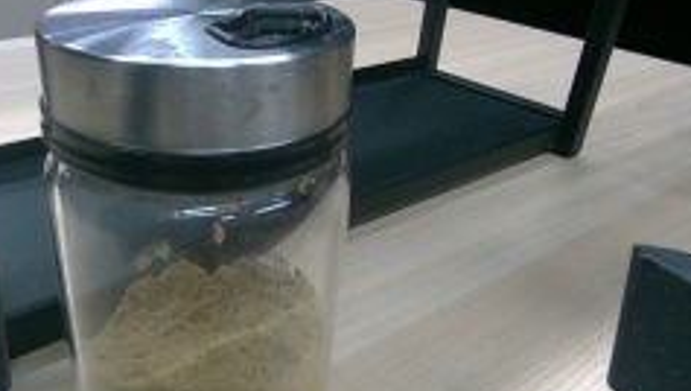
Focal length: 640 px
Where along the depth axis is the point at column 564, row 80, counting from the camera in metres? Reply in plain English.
It's about 0.474 m away.
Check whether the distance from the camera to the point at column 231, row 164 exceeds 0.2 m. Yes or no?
No
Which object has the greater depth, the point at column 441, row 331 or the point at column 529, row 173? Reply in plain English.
the point at column 529, row 173
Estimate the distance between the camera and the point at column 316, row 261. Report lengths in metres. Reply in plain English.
Close to 0.120 m.
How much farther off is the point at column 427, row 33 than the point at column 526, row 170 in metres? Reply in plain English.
Roughly 0.068 m.
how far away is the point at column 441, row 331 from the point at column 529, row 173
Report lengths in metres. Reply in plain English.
0.141 m
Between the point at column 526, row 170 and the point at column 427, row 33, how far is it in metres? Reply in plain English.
That's roughly 0.116 m.
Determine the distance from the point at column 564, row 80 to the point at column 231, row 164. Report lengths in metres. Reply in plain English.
They're about 0.418 m apart.
